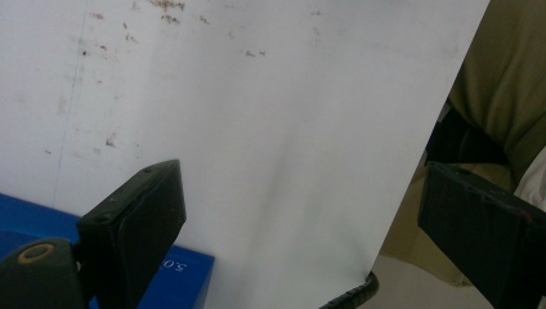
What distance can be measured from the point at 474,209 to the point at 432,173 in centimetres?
1.8

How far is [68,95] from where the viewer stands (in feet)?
0.774

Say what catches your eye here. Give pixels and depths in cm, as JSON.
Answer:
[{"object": "mat", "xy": [258, 108], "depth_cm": 23.2}]

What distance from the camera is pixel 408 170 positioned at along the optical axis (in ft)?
0.779

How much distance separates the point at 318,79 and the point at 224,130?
8.8 cm

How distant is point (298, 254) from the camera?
25.6cm

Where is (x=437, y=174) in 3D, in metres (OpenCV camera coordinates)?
(0.050, 0.006, 0.085)

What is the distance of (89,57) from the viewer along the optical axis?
229 millimetres

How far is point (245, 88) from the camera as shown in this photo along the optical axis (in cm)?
22.9

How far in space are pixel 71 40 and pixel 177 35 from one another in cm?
8.8

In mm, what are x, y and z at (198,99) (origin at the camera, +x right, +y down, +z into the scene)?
(-62, -46, 232)

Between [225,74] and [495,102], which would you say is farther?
[495,102]

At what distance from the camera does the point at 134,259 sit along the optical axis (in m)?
0.066

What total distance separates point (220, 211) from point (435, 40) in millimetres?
226

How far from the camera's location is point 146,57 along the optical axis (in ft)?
0.746

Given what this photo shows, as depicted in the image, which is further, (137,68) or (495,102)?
(495,102)

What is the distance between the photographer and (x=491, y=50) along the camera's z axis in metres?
0.328
